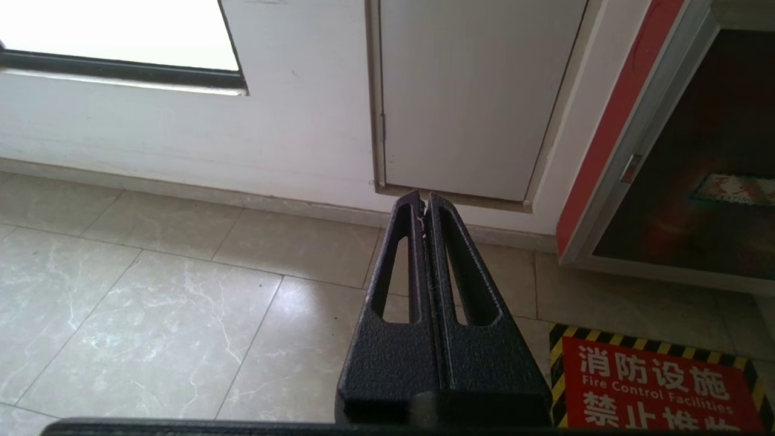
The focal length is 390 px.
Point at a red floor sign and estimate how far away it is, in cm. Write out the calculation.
Pixel: (654, 387)
Opposite edges: (551, 376), (756, 380)
Size in pixels = √((756 - 551)² + (380 - 376)²) = 205 px
Physical size ≈ 59.3 cm
Distance from the camera = focal length · physical size / size in pixels = 390 · 59.3 / 205 = 112.8 cm
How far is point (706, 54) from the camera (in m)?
0.750
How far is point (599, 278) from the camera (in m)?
1.366
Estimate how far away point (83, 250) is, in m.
1.491
